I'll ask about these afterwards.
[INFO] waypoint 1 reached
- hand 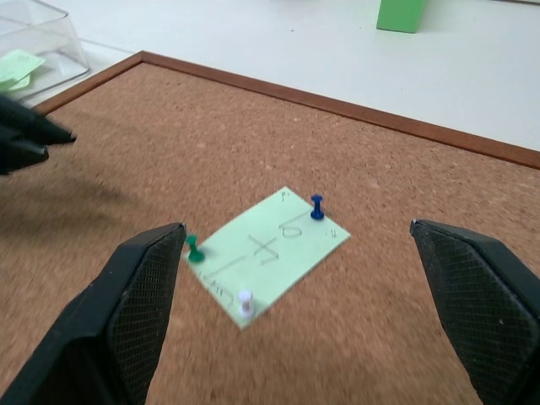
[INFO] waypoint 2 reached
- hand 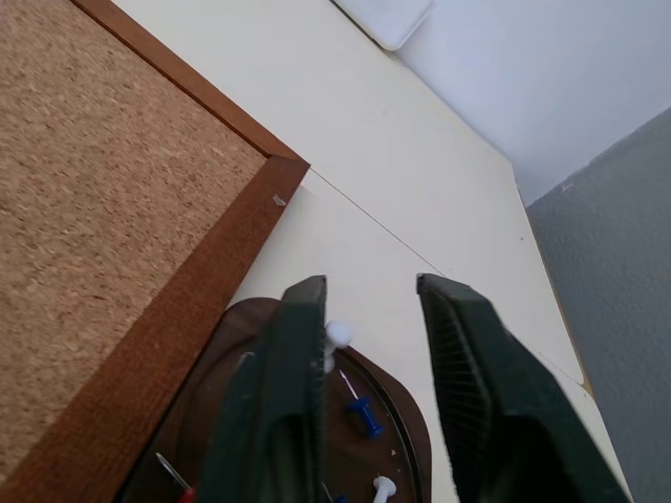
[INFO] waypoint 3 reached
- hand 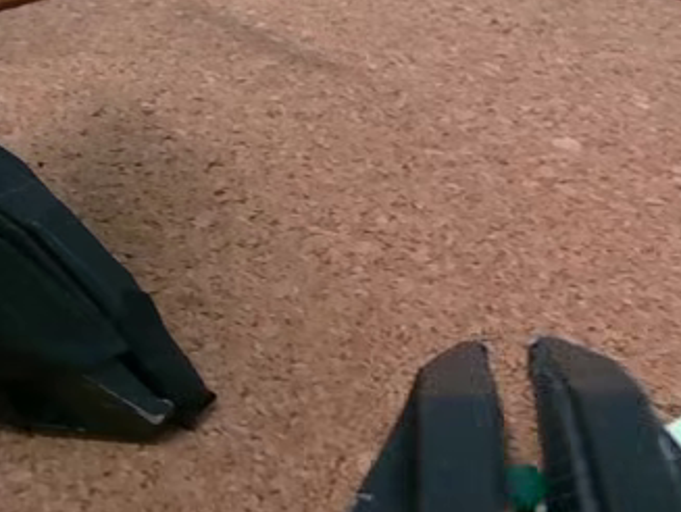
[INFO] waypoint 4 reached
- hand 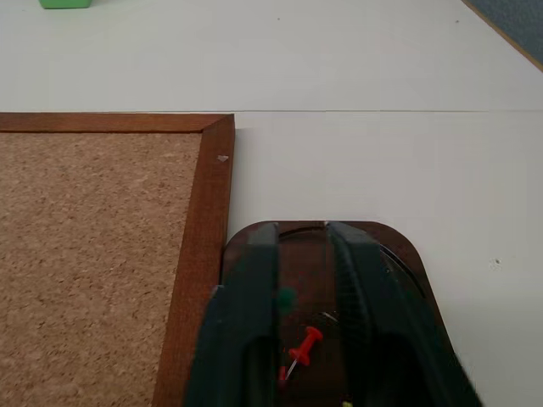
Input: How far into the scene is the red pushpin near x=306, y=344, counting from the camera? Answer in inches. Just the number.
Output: 4.8
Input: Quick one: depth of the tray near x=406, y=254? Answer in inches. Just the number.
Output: 5.9
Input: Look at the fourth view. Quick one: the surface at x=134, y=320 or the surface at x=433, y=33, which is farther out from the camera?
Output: surface at x=433, y=33
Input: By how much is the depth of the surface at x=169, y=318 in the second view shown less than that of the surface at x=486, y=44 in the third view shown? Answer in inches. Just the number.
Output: 3.6
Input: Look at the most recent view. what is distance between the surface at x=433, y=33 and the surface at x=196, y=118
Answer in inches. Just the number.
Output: 10.7
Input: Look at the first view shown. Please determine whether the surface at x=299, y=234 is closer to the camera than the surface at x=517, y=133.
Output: yes
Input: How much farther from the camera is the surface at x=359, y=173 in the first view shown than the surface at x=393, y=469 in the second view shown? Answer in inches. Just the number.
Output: 2.7
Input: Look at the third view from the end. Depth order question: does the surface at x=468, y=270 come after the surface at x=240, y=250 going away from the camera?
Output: yes
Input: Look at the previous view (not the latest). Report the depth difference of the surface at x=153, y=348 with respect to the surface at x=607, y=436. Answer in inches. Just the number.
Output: 1.6
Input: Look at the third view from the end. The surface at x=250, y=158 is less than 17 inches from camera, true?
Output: yes
